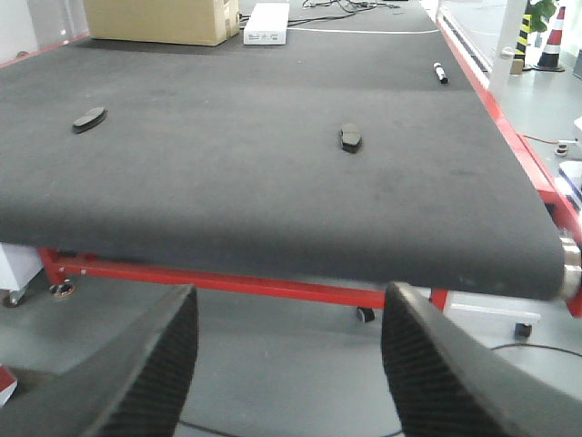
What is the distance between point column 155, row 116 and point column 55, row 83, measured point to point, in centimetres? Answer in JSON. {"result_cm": 38.0}
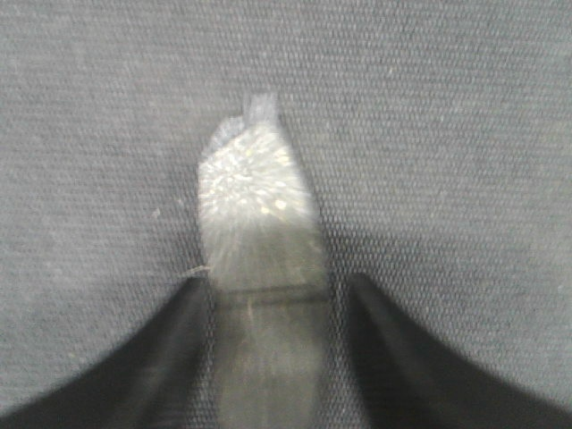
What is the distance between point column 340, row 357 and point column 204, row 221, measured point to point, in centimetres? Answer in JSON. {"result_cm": 5.7}
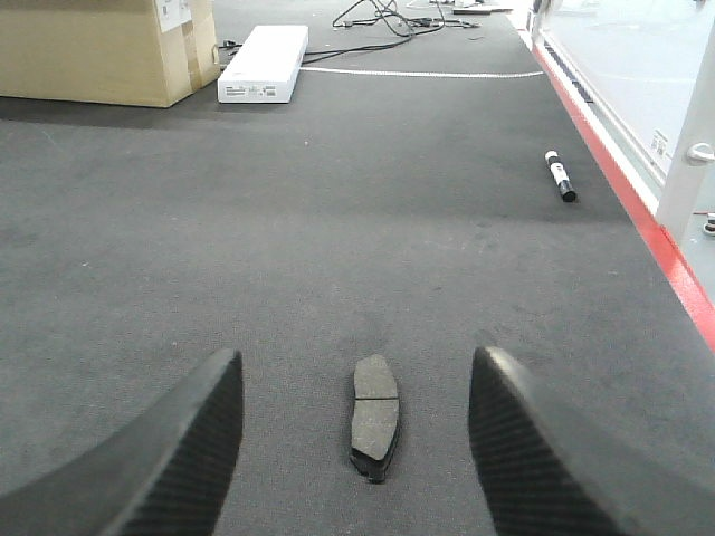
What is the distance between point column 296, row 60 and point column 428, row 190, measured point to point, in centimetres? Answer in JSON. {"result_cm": 62.0}
